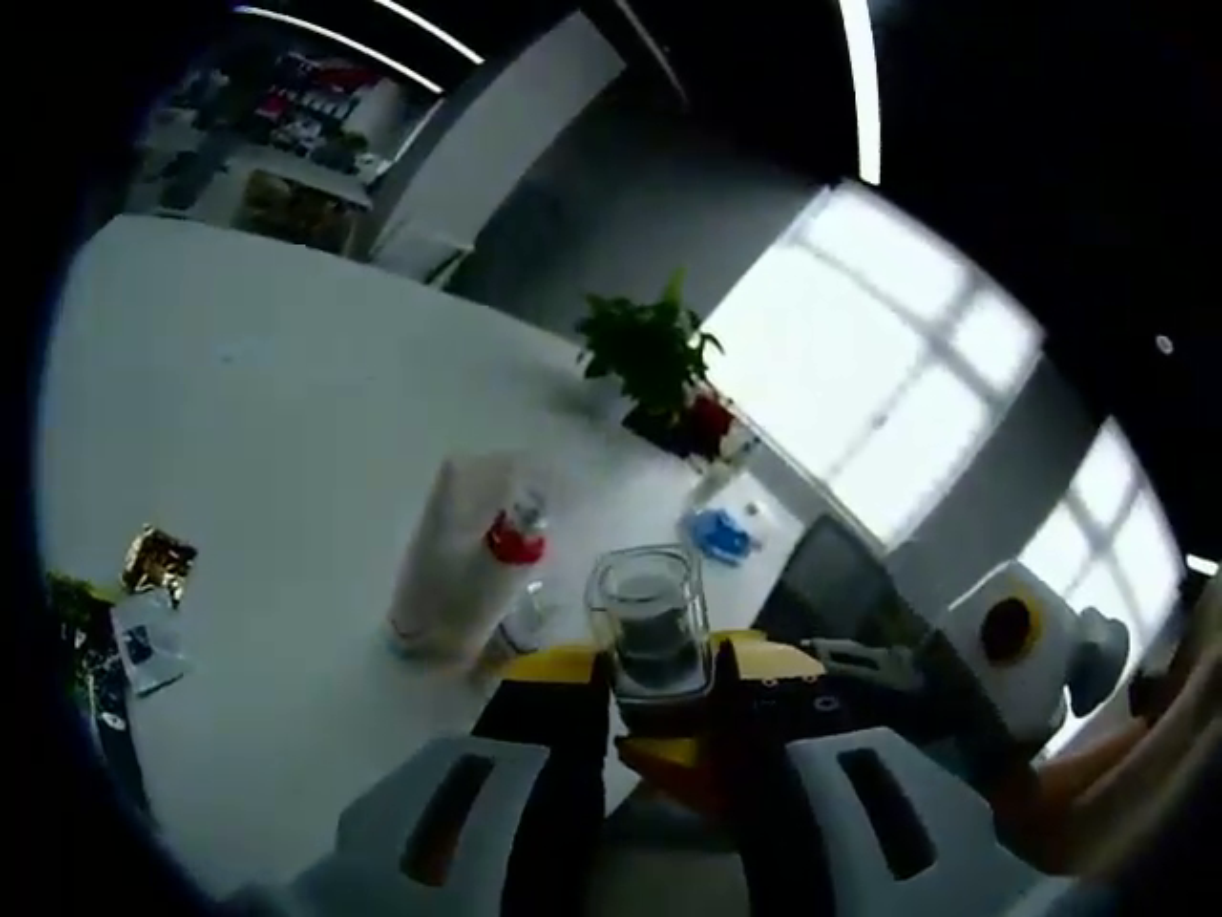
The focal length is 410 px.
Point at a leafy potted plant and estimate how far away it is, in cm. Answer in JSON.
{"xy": [642, 344], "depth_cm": 91.4}
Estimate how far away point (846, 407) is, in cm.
196.8
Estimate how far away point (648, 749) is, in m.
0.086
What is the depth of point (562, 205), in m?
2.501
